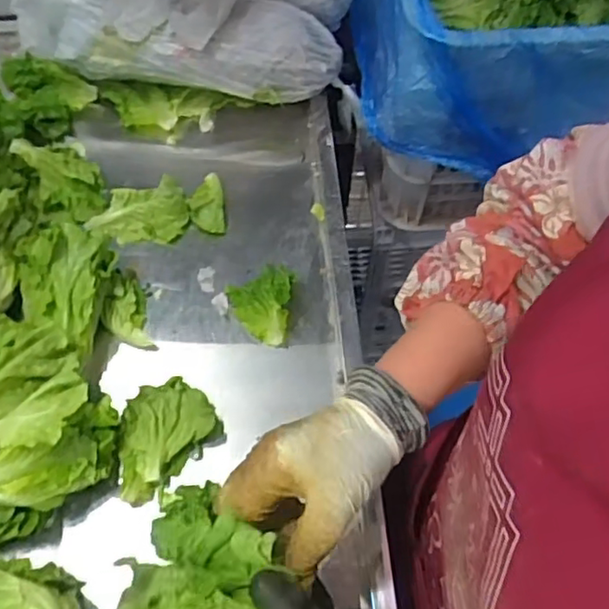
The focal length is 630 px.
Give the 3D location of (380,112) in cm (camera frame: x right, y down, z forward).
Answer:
(8.6, -21.5, 70.7)

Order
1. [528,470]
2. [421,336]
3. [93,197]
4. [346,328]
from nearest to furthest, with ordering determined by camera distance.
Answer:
[528,470] → [421,336] → [346,328] → [93,197]

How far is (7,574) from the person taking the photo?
0.44 m

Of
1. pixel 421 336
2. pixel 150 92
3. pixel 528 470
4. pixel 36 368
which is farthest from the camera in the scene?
pixel 150 92

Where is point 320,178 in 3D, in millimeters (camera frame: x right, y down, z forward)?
(18, -135, 675)

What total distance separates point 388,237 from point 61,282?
1.568ft

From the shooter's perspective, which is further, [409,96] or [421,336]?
[409,96]

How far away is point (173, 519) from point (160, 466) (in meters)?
0.04

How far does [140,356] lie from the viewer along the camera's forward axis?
0.60 m

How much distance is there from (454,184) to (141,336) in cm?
44.1

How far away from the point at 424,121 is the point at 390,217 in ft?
0.72

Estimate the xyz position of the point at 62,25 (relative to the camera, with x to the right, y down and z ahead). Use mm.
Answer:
(-251, -290, 669)

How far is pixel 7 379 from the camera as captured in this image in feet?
1.65

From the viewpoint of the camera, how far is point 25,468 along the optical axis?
47.2 cm

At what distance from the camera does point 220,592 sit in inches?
12.46

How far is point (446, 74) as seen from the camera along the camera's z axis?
2.036 ft

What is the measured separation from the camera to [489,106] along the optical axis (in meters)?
0.66

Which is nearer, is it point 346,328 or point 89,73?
point 346,328

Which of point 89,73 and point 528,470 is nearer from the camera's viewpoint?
point 528,470

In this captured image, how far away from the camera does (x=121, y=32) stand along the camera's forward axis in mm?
665

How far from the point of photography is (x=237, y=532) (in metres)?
0.33

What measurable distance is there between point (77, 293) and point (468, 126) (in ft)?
1.43

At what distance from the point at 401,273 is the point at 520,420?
722 mm
